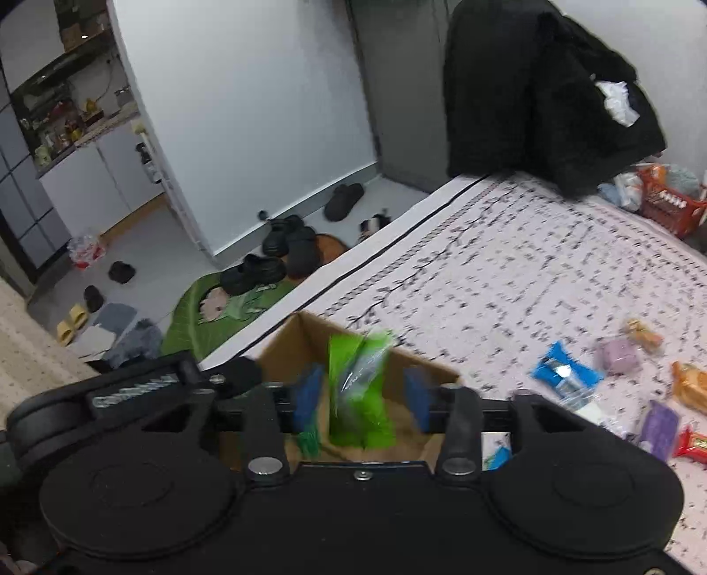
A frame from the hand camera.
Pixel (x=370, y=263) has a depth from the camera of 0.457 m.
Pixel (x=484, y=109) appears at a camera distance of 0.463 m.
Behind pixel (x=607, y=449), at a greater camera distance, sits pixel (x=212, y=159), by 1.053 m.
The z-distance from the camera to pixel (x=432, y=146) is 1.298 m.
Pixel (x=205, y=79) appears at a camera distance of 0.918 m.
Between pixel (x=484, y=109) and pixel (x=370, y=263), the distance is 0.329 m.
